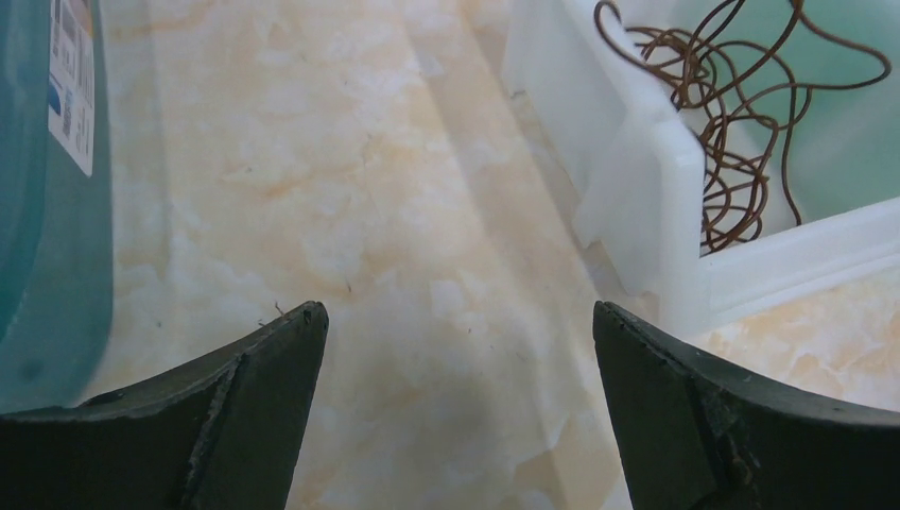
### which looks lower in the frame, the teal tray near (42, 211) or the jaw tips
The jaw tips are lower in the frame.

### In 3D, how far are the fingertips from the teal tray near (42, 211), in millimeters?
Right now, the teal tray near (42, 211) is 129 mm from the gripper tips.

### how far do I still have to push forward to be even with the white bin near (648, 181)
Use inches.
In the pointing direction, the distance still to close between the jaws and the white bin near (648, 181) is 1.0 in.

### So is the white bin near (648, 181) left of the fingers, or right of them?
The white bin near (648, 181) is positioned to the gripper's right.

